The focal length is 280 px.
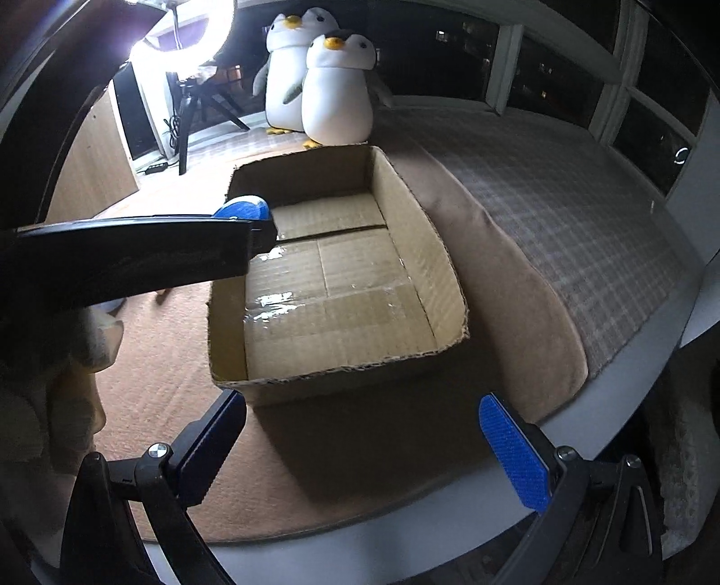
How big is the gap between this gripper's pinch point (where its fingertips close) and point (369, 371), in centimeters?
2.9

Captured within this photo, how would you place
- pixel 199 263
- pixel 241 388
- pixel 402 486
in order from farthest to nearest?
1. pixel 402 486
2. pixel 241 388
3. pixel 199 263

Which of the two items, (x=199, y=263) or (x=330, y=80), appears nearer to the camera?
(x=199, y=263)

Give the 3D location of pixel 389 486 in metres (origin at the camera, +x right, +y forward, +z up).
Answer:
(0.020, 0.169, -0.124)

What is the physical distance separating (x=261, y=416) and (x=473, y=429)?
16.5 centimetres

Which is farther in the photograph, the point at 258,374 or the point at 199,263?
the point at 258,374

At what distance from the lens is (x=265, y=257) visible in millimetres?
271

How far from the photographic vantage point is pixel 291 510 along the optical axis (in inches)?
6.21

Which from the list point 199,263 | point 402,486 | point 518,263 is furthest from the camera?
point 518,263

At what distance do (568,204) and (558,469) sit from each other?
1.647 feet

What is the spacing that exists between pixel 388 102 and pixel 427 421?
0.428m

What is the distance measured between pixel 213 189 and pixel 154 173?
0.844 feet

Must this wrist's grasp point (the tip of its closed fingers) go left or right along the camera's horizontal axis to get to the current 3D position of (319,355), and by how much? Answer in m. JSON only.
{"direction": "left", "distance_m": 0.034}

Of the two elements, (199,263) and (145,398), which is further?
(145,398)

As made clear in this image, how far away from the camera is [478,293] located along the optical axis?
25.5 cm

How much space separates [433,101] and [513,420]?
799mm

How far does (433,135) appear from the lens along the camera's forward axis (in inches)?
17.95

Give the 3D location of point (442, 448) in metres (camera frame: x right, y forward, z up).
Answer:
(0.061, 0.183, -0.102)

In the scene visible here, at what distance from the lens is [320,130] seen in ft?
1.189

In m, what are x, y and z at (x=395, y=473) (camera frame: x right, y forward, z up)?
(0.025, 0.175, -0.116)

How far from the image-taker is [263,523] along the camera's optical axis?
150mm

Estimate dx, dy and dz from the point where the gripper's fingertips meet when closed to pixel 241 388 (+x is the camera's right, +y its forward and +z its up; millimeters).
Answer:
(-71, 18, -8)

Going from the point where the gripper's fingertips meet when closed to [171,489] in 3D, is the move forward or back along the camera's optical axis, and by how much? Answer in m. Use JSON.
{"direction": "back", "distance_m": 0.077}

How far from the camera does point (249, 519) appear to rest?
15.1cm

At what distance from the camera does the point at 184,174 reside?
1.290 ft

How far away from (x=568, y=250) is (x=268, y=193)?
1.335 ft

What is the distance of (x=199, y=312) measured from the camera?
0.794ft
